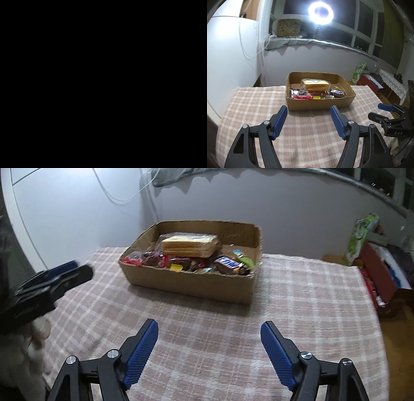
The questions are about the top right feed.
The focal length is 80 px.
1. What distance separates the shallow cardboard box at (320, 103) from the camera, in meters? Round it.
0.24 m
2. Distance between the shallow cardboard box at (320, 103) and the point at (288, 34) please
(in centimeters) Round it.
125 cm
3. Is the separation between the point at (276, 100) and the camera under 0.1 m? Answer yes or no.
no
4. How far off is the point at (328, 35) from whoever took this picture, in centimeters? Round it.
124 cm
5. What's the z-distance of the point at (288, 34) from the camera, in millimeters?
1043 mm
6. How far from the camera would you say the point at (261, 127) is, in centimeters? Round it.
6 cm
